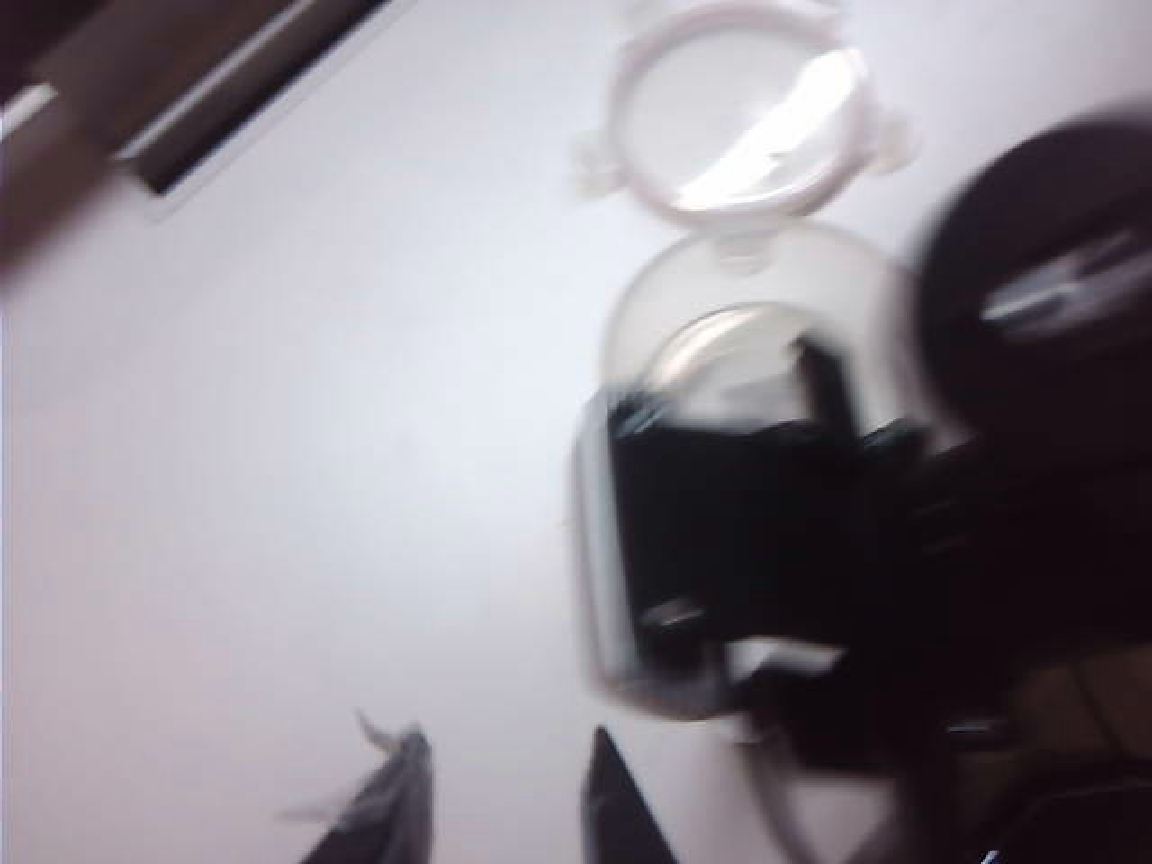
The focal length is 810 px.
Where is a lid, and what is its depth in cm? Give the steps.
Location: (746, 117)
Edge pixels: (608, 120), (876, 105)
Apparent span = sqrt((876 - 608)^2 + (120 - 105)^2) = 268 px
Real span: about 16.2 cm
Depth = focal length * real span / apparent span = 810 * 16.2 / 268 = 49.0 cm
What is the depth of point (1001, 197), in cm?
14.2
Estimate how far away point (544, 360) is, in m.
0.473
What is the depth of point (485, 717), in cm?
41.5
